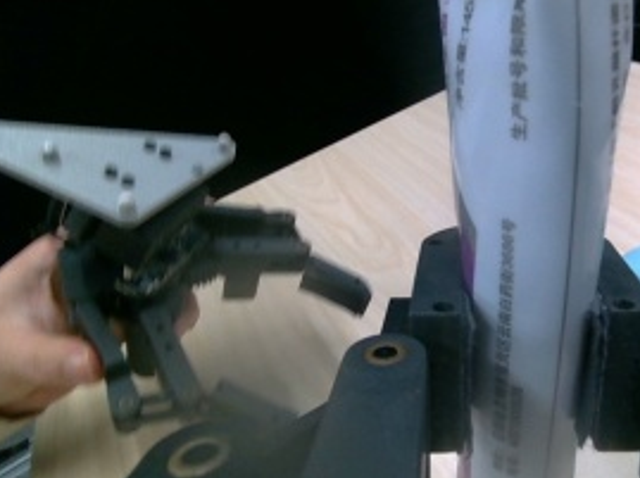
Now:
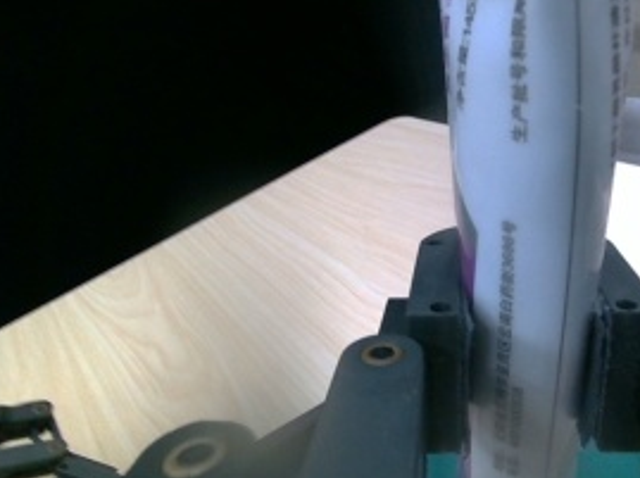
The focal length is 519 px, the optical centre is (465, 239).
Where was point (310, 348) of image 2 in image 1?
hidden
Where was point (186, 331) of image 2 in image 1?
[368, 217]
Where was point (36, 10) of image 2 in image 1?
out of view
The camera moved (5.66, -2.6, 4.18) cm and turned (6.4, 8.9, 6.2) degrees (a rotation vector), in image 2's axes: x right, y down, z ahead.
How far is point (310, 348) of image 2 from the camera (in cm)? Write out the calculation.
In image 1: hidden, so can't triangulate
Depth: about 33.5 cm
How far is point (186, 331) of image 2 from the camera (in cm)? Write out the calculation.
In image 1: (368, 217)
Lens distortion: small
Without the rotation = (368, 217) rotated by (-6.4, -8.9, -6.2) degrees = (282, 291)
Shift in x = 282 - 186 = 96 px
Pixels from centre = 282 - 465 = -183 px
Depth = (focal length * move right - pixels from centre * move ahead) / shift = (519 * 5.66 - (-183) * 4.18) / 96 = (2937.54 - (-764.94)) / 96 = 3702.48 / 96 = 38.6 cm
